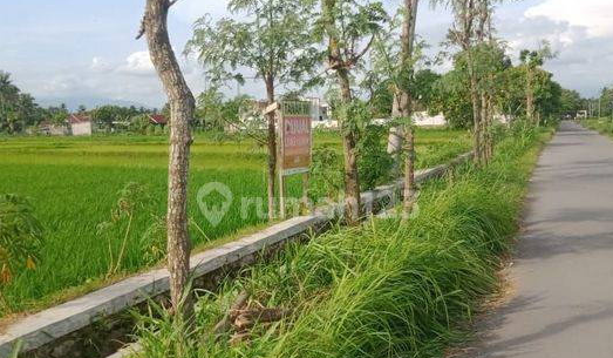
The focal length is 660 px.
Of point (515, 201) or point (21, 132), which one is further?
point (21, 132)

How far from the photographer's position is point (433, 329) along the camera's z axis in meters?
4.61

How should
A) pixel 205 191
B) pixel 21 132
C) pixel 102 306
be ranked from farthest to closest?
1. pixel 21 132
2. pixel 205 191
3. pixel 102 306

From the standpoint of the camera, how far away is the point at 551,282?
592cm

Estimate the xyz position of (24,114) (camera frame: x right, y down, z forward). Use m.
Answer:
(-28.32, -6.44, 66.74)

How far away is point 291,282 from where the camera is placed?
5.04 metres

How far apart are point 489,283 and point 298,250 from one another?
5.77ft

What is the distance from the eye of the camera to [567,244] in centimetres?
759

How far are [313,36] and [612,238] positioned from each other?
4.30m

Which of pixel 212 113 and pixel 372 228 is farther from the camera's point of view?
pixel 212 113

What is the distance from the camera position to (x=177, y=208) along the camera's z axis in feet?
10.9

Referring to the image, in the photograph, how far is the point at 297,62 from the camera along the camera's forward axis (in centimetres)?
778

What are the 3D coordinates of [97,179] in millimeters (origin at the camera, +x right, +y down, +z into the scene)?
(-4739, 3, 15063)

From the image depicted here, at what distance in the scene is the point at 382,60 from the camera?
6.69 m

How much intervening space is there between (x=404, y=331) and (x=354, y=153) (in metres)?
2.62

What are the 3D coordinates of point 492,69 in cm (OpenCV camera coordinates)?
(425, -248, 1518)

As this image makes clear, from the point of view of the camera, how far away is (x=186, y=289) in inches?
132

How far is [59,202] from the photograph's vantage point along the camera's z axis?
1018cm

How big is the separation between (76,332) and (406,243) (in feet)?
8.55

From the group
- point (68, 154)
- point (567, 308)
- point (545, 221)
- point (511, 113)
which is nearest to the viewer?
point (567, 308)

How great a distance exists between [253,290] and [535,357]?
1.94 meters

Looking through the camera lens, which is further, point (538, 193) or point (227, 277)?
point (538, 193)

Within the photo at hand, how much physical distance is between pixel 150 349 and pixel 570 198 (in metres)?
9.85
